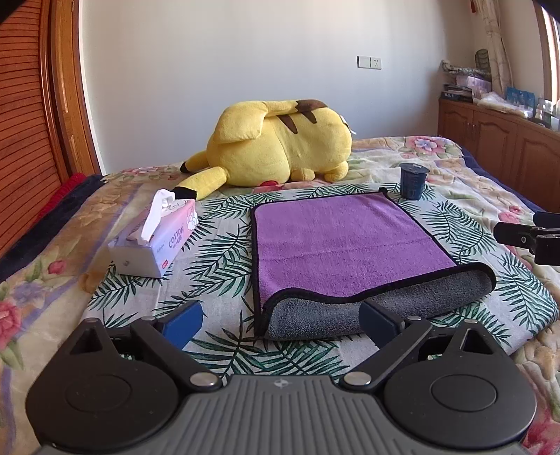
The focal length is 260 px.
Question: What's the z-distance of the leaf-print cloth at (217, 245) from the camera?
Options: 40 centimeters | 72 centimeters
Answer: 40 centimeters

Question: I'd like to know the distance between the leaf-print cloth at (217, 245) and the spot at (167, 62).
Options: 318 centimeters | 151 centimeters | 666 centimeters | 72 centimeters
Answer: 151 centimeters

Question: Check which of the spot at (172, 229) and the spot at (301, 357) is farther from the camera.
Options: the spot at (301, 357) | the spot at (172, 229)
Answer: the spot at (172, 229)

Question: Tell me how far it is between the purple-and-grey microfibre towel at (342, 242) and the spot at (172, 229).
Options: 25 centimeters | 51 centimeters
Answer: 25 centimeters

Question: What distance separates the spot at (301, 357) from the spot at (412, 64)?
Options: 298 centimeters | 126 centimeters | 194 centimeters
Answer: 194 centimeters

